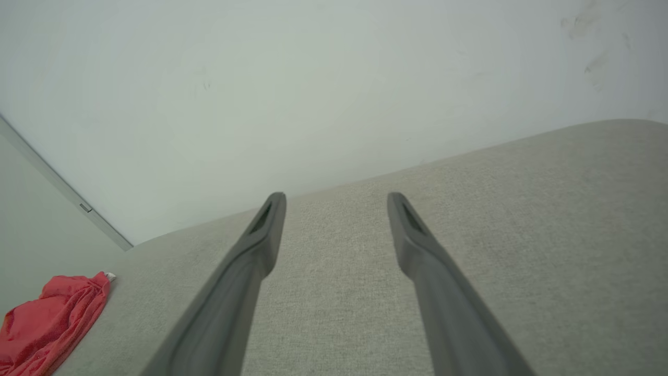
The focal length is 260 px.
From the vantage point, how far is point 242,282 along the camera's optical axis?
0.235 feet

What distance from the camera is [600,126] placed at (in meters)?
0.355

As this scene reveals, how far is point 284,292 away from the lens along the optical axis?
290 mm

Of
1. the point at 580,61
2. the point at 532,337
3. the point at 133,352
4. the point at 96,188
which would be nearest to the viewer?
the point at 532,337

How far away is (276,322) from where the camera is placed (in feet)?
0.856

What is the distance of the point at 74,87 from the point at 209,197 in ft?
1.408

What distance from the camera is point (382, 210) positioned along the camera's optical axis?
351mm

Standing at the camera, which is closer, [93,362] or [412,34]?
[93,362]

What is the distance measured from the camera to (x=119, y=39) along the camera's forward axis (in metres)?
0.545

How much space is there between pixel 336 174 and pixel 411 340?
48.0 centimetres

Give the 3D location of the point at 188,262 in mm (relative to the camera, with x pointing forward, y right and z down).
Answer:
(431, -247, 133)

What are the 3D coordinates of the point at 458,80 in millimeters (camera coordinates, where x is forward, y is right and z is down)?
(503, 249, -207)

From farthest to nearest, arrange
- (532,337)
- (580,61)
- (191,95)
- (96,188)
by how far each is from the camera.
(96,188), (191,95), (580,61), (532,337)

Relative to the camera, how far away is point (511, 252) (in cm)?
23.1

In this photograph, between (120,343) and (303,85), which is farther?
(303,85)

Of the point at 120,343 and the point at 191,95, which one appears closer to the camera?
the point at 120,343

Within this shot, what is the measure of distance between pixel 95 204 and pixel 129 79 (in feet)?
1.718

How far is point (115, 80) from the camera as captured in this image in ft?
1.953

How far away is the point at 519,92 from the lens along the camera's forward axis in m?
0.499

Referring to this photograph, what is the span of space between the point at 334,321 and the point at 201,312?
0.204 metres

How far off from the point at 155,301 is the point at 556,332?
47.0cm

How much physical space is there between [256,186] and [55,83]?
0.580 m

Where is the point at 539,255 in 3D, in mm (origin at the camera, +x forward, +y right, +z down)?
(219, 182, 62)
